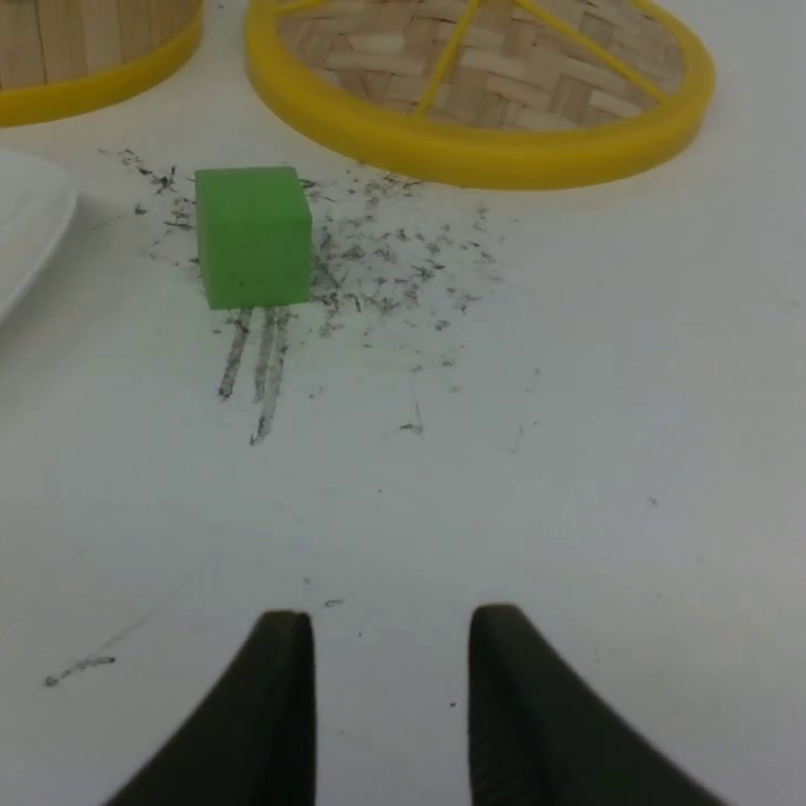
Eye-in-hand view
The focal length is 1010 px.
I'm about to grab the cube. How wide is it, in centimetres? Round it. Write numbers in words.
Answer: Four centimetres
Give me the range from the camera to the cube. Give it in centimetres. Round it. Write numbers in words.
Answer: Thirty-three centimetres
